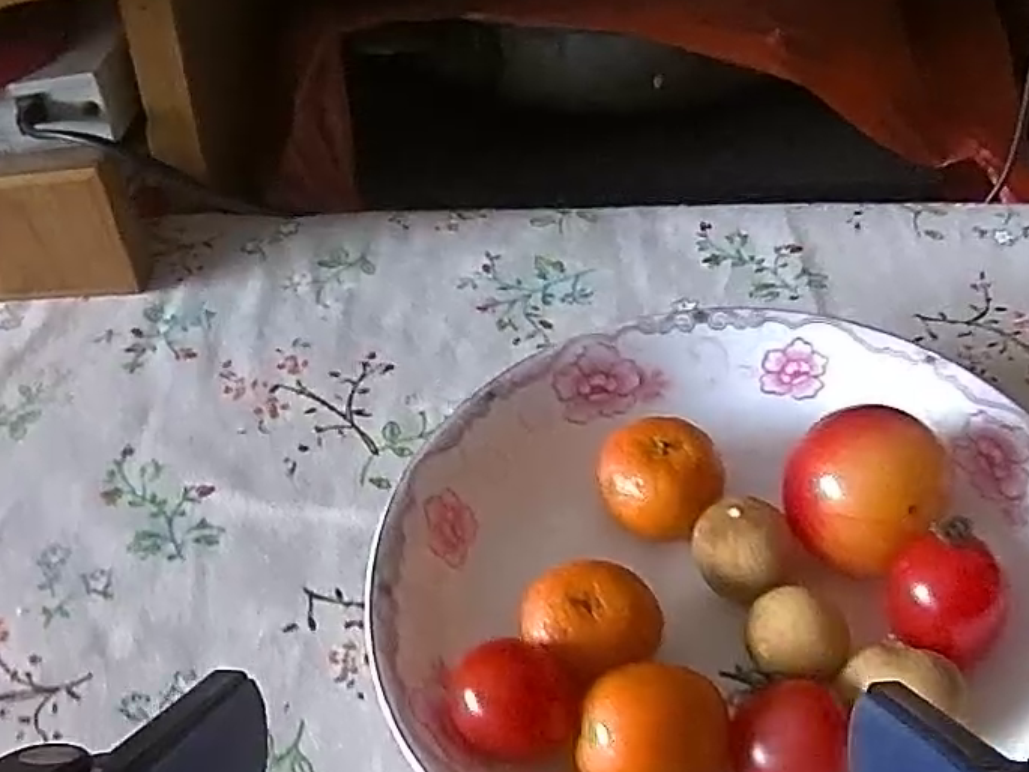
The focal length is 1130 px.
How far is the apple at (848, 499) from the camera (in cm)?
27.3
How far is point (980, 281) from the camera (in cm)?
36.3
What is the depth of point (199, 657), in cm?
27.3
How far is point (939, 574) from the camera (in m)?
0.237
